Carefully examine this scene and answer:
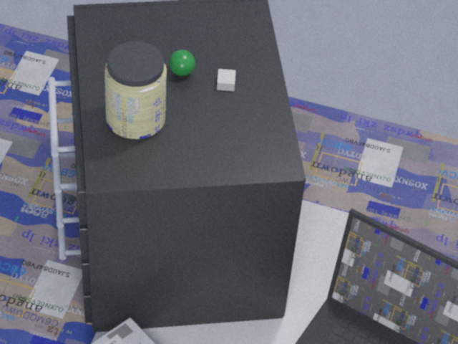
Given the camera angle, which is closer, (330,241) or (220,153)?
(220,153)

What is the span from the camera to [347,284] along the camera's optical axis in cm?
208.8

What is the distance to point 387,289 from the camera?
6.711 feet

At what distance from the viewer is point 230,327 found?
2100 millimetres

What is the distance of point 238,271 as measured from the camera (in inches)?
78.74

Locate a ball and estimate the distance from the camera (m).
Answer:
(182,62), 1.945 m

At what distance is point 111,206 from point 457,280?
54.5 cm

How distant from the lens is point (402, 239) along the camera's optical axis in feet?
6.448

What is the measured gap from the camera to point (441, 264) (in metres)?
1.952

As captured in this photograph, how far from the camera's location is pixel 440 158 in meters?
2.371

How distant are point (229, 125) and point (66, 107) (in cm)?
58.4

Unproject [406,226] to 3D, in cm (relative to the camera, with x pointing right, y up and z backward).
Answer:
(31.4, -9.6, -226.2)

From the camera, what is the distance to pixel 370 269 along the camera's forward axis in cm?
204.1

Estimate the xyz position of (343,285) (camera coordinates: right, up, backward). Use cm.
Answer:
(18.9, -18.6, -209.5)

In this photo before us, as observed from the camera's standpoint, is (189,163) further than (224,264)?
No

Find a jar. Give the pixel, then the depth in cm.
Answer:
[135,89], 180.2 cm

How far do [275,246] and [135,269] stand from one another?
0.718 ft

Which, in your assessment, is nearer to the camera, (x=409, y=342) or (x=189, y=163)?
(x=189, y=163)

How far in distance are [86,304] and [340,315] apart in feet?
1.380
